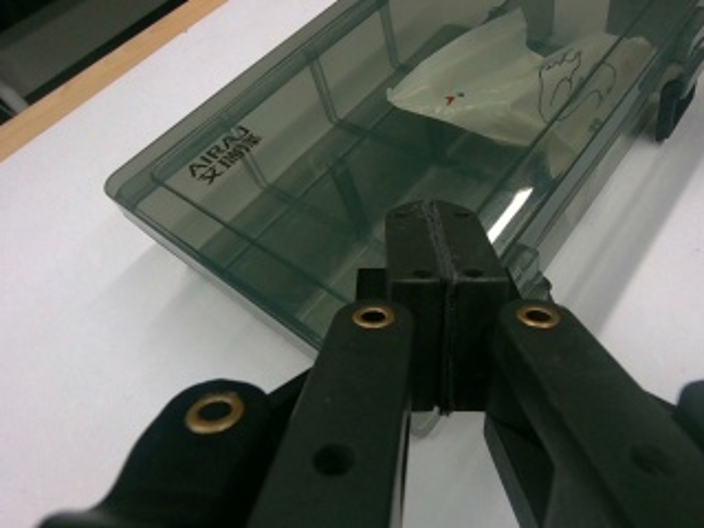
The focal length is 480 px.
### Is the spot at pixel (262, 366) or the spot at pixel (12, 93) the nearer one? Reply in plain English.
The spot at pixel (262, 366) sits closer.

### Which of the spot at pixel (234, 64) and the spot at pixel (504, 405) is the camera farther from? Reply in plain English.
The more distant is the spot at pixel (234, 64).

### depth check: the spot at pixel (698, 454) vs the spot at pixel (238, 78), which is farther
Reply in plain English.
The spot at pixel (238, 78) is the more distant one.

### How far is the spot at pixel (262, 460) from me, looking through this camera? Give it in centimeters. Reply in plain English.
Depth: 6.1 cm.

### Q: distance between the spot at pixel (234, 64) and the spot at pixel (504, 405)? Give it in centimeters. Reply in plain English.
About 28.4 cm.

